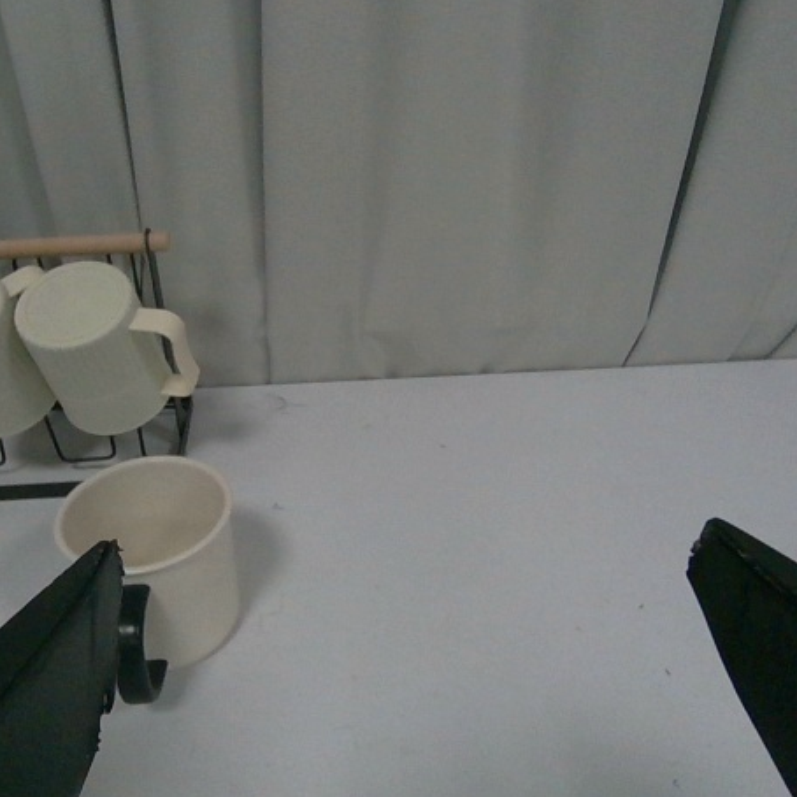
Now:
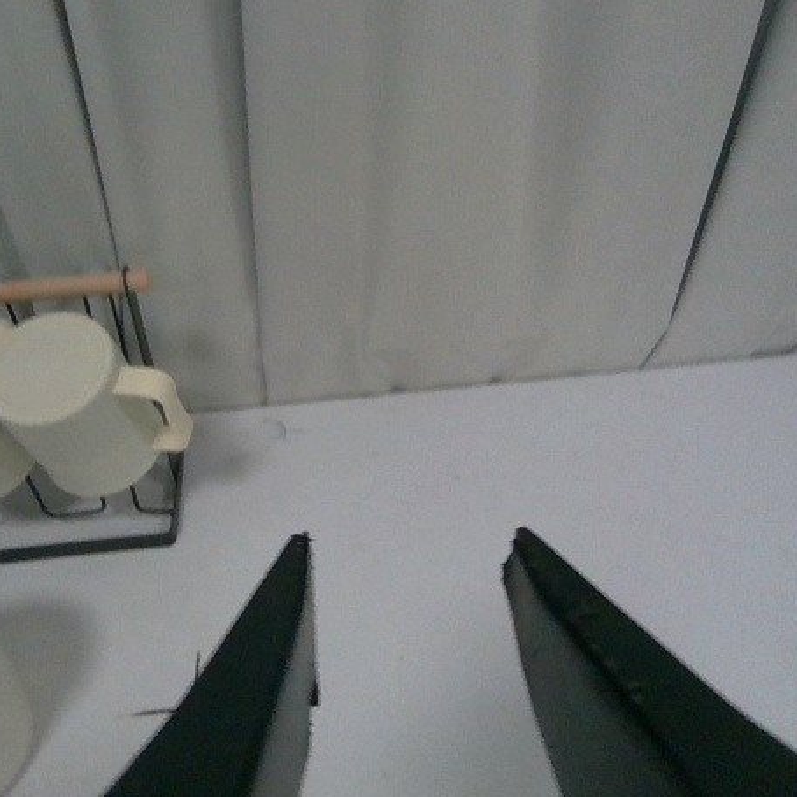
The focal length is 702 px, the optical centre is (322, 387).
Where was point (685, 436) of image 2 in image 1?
[660, 422]
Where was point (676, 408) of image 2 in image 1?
[654, 399]
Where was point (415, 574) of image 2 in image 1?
[396, 522]
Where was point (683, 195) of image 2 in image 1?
[655, 195]
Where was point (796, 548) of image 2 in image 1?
[756, 515]
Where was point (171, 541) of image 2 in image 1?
hidden
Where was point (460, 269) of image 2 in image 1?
[451, 256]
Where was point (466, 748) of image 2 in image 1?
[431, 660]
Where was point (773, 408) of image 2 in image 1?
[746, 402]
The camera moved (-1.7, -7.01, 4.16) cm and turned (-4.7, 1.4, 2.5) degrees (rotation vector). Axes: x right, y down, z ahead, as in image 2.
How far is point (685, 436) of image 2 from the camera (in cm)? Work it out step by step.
Match in image 1: (660, 422)
Lens distortion: small
With the camera's turn undone = (660, 422) rotated by (4.7, -1.4, -2.5) degrees = (639, 350)
Parallax in y = 350 - 436 = -86 px
Pixels from centre = 350 - 387 = -37 px
Depth = (focal length × move down - pixels from centre × move ahead) / parallax = (702 × (-7.01) - (-37) × 4.16) / (-86) = (-4921.02 - (-153.92)) / (-86) = -4767.1 / (-86) = 55.4 cm
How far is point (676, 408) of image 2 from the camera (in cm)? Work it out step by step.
Match in image 1: (654, 399)
Lens distortion: small
With the camera's turn undone = (654, 399) rotated by (4.7, -1.4, -2.5) degrees = (633, 328)
Parallax in y = 328 - 408 = -80 px
Pixels from centre = 328 - 387 = -59 px
Depth = (focal length × move down - pixels from centre × move ahead) / parallax = (702 × (-7.01) - (-59) × 4.16) / (-80) = (-4921.02 - (-245.44)) / (-80) = -4675.58 / (-80) = 58.4 cm
